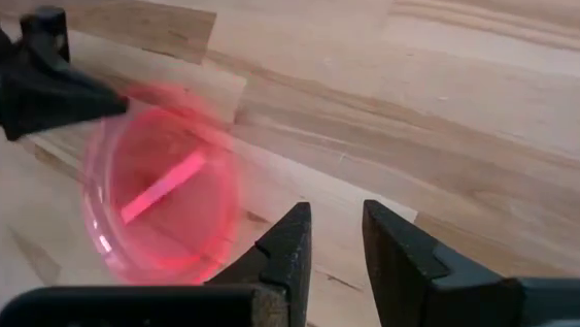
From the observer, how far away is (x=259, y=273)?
0.06 meters

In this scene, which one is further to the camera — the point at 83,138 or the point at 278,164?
the point at 83,138

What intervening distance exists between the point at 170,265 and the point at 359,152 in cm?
17.6

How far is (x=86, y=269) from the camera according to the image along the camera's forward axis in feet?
1.06

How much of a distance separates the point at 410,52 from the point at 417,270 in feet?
0.53

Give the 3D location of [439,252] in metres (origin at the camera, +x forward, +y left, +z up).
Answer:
(0.068, -0.031, -0.019)

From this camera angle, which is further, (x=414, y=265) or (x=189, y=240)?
(x=189, y=240)

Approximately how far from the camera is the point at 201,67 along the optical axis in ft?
0.89

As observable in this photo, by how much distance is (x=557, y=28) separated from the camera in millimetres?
157

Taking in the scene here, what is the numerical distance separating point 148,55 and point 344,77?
19.2 centimetres

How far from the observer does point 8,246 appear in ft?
1.29

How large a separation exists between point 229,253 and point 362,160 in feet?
0.39

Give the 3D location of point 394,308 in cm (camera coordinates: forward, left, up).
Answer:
(7.6, -2.4, -3.3)

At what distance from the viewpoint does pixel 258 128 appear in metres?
0.24

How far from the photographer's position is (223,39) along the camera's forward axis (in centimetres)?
26.3

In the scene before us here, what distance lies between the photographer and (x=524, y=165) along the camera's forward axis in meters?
0.16

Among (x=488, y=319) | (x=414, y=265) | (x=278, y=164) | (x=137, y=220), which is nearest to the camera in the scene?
(x=488, y=319)

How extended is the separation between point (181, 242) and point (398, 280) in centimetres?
22.5

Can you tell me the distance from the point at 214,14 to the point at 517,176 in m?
0.24

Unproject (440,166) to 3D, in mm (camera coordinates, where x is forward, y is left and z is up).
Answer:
(179, -83, -2)

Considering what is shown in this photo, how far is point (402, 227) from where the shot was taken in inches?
3.26

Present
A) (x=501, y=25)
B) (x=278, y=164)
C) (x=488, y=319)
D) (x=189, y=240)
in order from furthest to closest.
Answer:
1. (x=189, y=240)
2. (x=278, y=164)
3. (x=501, y=25)
4. (x=488, y=319)

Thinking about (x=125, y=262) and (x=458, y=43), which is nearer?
(x=458, y=43)
